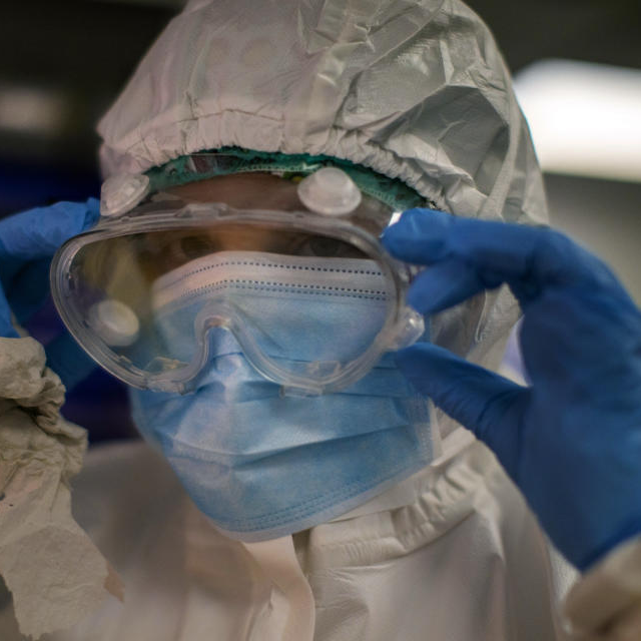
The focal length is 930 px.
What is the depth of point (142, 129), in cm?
48.7
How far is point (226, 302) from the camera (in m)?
0.460
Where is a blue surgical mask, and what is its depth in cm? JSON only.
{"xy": [284, 438], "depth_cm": 44.9}
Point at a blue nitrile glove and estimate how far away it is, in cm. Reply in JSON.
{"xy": [569, 372], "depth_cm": 36.3}
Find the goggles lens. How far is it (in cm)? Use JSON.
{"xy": [235, 295], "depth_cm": 46.0}
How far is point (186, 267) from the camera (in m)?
0.483
